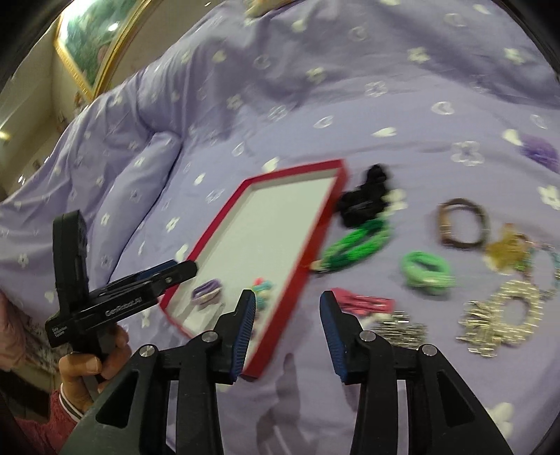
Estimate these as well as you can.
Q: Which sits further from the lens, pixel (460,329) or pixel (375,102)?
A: pixel (375,102)
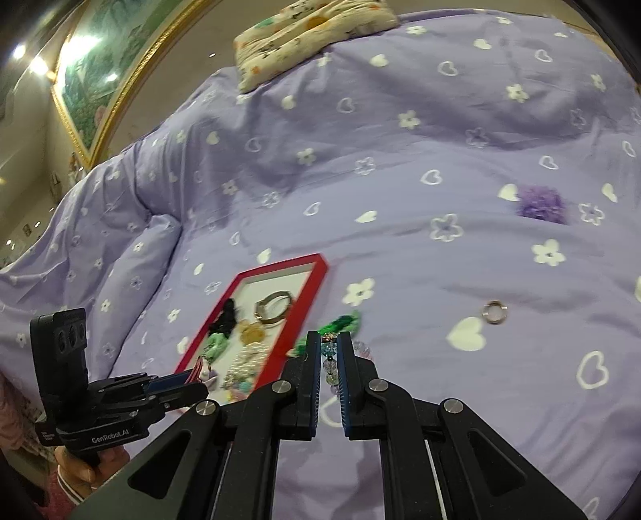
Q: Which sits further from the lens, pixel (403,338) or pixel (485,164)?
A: pixel (485,164)
